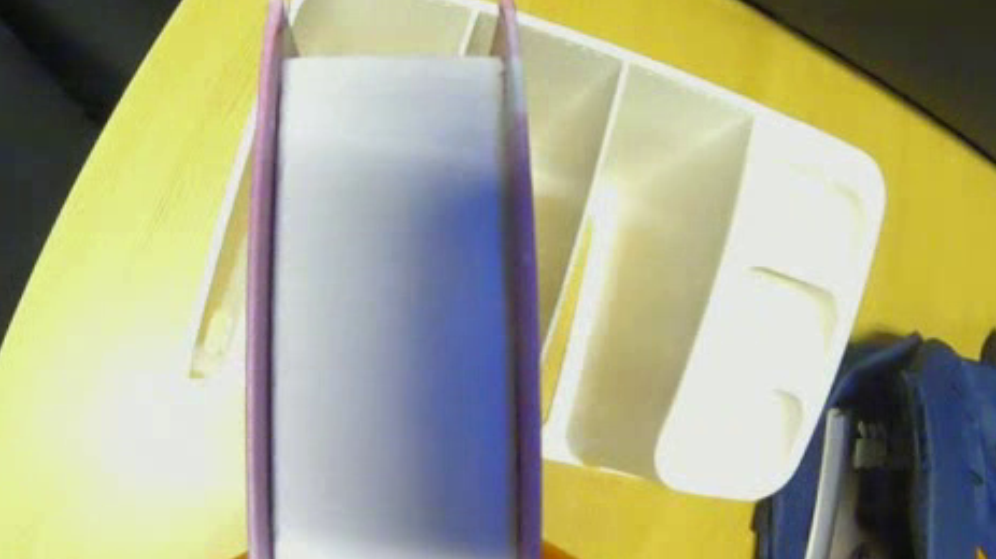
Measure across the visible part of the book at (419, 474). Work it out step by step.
Real span ≈ 4.1 cm
Opposite edges: (248, 474), (541, 474)
Apparent span = 541 − 248 = 293 px
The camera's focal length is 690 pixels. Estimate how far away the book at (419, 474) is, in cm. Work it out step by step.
Distance from the camera = focal length × real span ÷ apparent span = 690 × 4.1 ÷ 293 = 9.7 cm
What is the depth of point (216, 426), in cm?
44.9
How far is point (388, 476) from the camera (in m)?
0.092
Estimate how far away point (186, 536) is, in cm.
43.4
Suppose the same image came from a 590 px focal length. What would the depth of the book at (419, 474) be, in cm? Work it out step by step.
Distance from the camera = focal length × real span ÷ apparent span = 590 × 4.1 ÷ 293 = 8.3 cm
